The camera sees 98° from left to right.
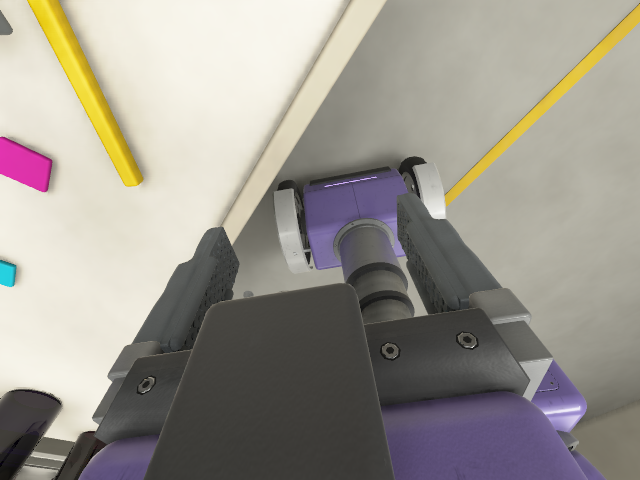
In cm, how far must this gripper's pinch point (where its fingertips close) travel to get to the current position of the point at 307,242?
100.0

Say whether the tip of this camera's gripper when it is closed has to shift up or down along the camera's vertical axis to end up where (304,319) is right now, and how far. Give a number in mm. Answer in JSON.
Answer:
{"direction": "down", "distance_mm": 19}

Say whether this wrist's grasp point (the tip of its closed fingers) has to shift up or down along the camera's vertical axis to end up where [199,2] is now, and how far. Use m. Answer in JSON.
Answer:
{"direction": "up", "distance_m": 0.195}

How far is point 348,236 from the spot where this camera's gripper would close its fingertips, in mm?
680

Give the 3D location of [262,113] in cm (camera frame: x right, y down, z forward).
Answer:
(-5.9, -13.0, 28.5)

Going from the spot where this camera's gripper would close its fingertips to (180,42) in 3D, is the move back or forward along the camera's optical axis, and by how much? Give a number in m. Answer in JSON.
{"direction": "forward", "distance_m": 0.091}

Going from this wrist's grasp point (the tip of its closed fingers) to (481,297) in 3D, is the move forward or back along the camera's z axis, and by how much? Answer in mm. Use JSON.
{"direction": "back", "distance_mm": 75}

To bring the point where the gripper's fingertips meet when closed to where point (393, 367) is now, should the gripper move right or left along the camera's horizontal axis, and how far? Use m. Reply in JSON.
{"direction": "right", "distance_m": 0.021}

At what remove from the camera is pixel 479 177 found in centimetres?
117.7

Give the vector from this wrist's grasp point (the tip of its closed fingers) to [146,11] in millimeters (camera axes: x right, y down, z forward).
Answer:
(-143, -189, 78)

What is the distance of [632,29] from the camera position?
0.902m

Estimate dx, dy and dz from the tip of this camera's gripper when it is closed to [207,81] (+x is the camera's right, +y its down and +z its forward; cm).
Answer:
(-10.4, -14.7, 10.8)

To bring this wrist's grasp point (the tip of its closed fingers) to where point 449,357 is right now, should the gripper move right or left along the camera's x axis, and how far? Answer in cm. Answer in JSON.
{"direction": "right", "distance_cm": 3.3}

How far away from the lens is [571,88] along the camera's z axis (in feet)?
3.263

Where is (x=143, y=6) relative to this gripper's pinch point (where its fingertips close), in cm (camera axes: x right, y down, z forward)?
(-14.4, -19.2, 7.6)

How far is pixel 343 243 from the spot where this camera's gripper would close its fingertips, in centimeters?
68.4

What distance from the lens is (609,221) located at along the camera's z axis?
4.375 ft

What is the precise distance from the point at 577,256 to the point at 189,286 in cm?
193.9

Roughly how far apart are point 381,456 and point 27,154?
0.422 m

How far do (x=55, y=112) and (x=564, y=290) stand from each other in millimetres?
2171
